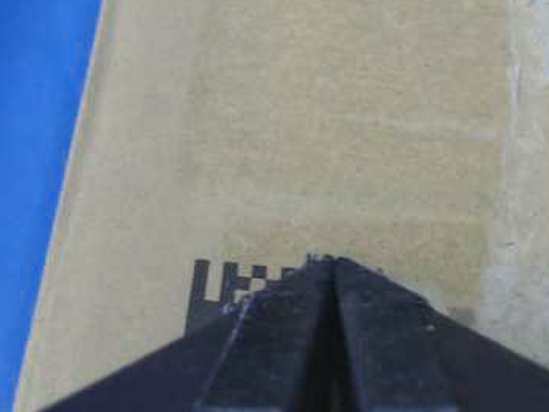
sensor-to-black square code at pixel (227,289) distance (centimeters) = 18.9
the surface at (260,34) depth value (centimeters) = 21.5
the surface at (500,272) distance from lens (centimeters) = 18.9
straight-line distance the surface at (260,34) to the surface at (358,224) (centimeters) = 4.9
